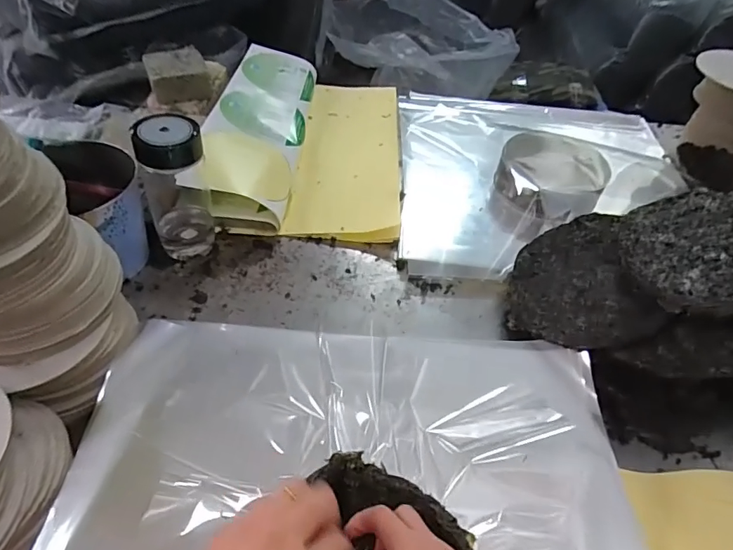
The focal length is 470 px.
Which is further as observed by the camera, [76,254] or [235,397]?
[235,397]

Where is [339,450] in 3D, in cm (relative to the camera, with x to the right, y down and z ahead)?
(-2.3, 14.8, 40.0)

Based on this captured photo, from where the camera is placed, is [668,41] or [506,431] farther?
[668,41]

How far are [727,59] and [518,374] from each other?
2.100 feet

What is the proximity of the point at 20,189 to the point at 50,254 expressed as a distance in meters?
0.068

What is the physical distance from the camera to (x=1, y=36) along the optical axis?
159.3 centimetres

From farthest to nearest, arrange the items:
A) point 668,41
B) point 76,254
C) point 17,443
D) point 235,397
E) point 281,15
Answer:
1. point 281,15
2. point 668,41
3. point 235,397
4. point 76,254
5. point 17,443

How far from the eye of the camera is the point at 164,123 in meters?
0.553

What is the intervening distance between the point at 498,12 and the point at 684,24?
1026 mm

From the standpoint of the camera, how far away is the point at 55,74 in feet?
4.966

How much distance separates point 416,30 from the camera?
1777 mm

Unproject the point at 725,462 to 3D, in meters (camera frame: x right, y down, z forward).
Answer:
(0.394, 0.206, 0.520)

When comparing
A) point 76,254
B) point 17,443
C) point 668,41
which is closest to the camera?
point 17,443

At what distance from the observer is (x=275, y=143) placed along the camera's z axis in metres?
0.792

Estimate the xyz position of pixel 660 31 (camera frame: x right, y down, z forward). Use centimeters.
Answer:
(100.6, -83.3, 162.2)

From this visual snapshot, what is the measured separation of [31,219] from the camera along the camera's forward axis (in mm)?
373

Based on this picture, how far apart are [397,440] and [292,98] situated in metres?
0.704

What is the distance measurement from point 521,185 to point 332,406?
491mm

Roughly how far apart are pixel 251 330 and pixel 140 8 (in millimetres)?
1420

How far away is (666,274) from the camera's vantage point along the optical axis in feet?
1.631

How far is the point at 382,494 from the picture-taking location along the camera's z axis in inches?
14.99

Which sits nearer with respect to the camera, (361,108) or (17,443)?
(17,443)

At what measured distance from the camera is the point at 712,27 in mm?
1554
